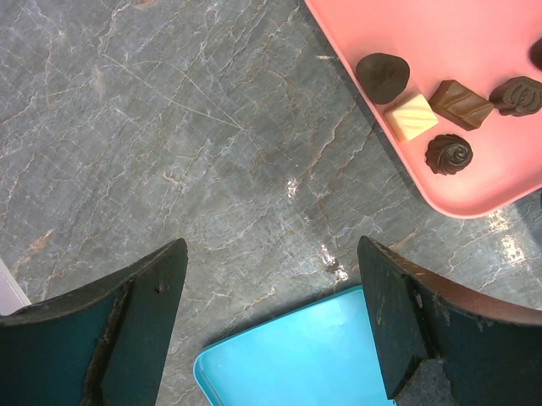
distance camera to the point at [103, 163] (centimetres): 28.1
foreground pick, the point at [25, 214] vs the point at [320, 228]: point at [320, 228]
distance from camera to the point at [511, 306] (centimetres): 7.5
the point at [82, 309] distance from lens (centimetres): 7.2
